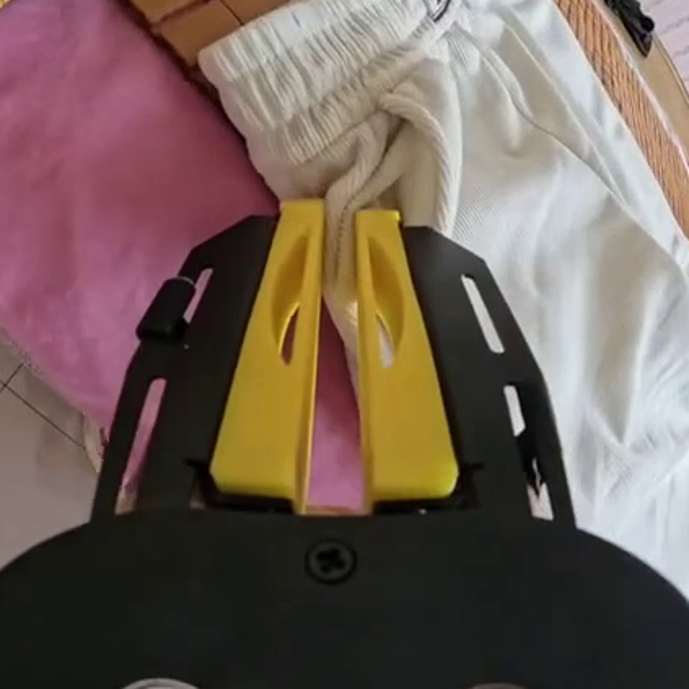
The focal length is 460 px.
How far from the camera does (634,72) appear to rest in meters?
0.83

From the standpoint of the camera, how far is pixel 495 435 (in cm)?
7.4

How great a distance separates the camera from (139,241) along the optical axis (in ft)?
0.54

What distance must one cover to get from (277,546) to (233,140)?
0.17m

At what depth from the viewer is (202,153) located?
0.18 metres

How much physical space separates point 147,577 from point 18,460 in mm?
696

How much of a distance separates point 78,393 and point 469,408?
6.86 inches

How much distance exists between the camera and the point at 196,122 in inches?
6.82

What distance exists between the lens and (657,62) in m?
1.17

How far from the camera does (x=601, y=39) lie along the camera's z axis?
0.68m

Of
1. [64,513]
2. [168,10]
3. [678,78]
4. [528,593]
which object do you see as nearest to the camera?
[528,593]

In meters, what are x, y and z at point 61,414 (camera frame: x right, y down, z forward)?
(-0.410, 0.126, 0.615)

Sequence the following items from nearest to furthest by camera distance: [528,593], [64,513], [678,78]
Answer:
[528,593] < [64,513] < [678,78]

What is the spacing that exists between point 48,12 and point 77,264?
106mm

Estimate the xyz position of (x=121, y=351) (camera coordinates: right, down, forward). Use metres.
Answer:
(-0.088, 0.007, 0.173)

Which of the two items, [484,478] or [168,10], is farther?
[168,10]

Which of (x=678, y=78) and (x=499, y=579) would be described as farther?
(x=678, y=78)

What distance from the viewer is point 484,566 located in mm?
56

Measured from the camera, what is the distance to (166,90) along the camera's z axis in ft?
0.54

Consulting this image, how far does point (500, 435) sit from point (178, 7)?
213 mm

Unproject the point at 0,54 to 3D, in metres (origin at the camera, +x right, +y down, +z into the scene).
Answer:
(-0.135, -0.098, 0.121)

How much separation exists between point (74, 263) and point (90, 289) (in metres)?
0.01

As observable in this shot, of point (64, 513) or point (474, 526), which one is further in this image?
point (64, 513)
